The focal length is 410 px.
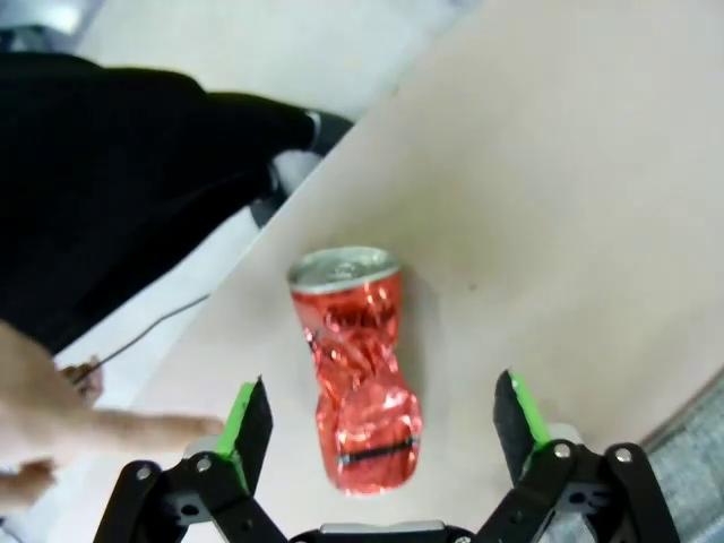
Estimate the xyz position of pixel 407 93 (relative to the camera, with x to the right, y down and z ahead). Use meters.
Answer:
(0.023, -0.089, 0.178)

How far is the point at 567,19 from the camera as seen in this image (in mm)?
151

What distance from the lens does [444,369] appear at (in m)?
0.220

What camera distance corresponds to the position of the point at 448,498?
253mm

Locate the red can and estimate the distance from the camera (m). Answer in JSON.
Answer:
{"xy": [356, 386], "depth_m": 0.183}

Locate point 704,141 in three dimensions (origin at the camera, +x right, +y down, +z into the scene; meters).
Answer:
(0.183, -0.075, 0.154)

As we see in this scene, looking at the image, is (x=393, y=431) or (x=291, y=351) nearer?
(x=393, y=431)

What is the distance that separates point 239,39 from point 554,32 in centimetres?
101.8

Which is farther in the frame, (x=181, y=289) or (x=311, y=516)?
(x=181, y=289)

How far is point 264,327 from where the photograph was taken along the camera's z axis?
0.755ft

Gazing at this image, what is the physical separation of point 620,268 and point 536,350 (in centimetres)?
6.3

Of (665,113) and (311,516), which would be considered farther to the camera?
(311,516)

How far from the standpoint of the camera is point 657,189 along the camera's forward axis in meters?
0.168

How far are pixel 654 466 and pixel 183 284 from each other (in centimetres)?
119.5

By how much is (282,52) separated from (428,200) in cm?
93.2

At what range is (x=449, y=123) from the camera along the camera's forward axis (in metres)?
0.179

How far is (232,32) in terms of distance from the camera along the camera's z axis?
924 mm

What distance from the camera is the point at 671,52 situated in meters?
0.143
